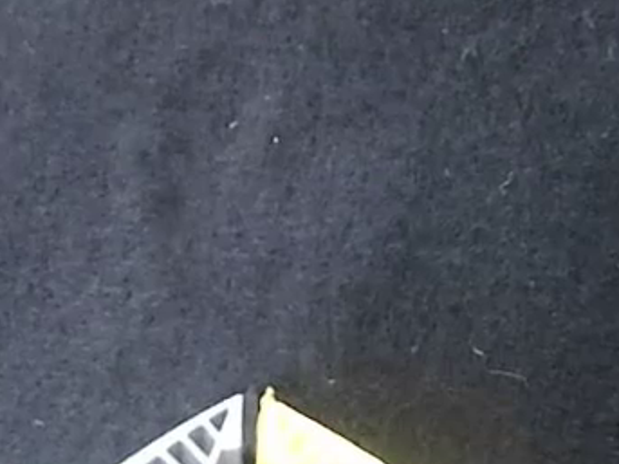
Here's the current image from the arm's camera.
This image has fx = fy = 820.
<question>Give me the depth of point (165, 46).
(A) 7.3 centimetres
(B) 3.7 centimetres
(C) 14.4 centimetres
(D) 1.9 centimetres</question>
<answer>(C) 14.4 centimetres</answer>
<question>Can you tell how far point (336, 114) is from the camera?
(A) 29.6 centimetres
(B) 14.3 centimetres</question>
<answer>(B) 14.3 centimetres</answer>
<question>From this vantage point, how far off is point (168, 215)?
(A) 14.0 centimetres
(B) 25.6 centimetres
(C) 46.9 centimetres
(D) 85.8 centimetres</question>
<answer>(A) 14.0 centimetres</answer>
